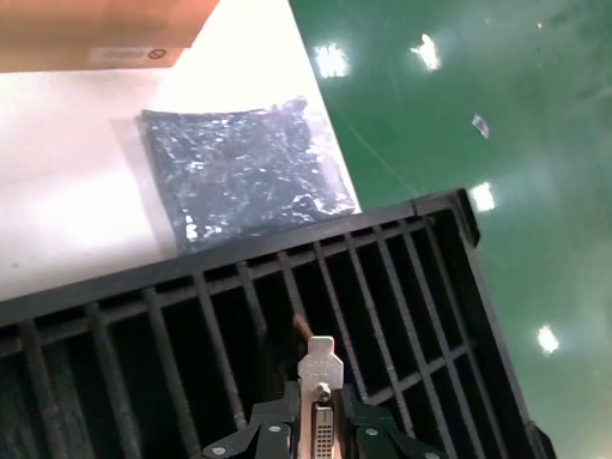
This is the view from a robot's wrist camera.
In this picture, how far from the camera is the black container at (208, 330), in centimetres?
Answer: ~35.0 centimetres
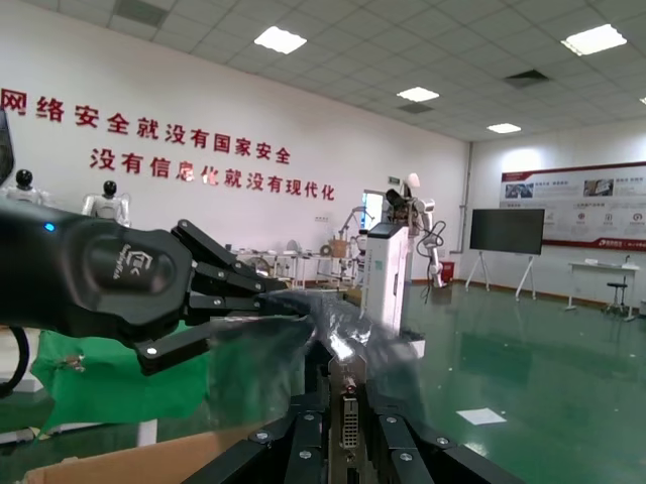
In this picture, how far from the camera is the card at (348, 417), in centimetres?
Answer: ~15.3 centimetres
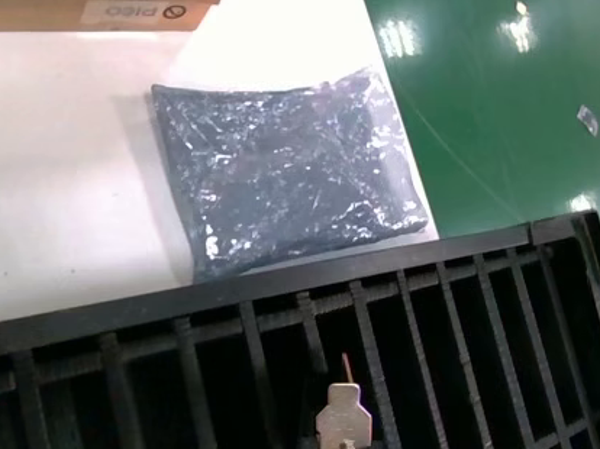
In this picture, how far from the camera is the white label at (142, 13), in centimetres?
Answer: ~44.9 centimetres
